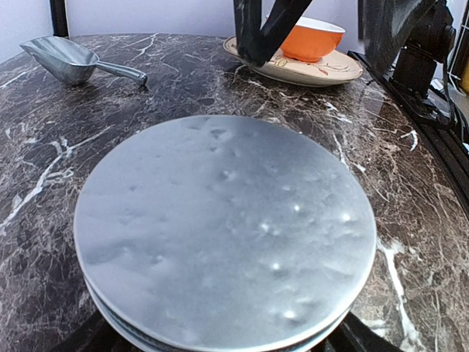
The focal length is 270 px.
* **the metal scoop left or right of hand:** left
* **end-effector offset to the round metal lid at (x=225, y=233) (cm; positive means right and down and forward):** [0.0, -4.9, -1.4]
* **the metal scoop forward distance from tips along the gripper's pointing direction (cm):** 20.9
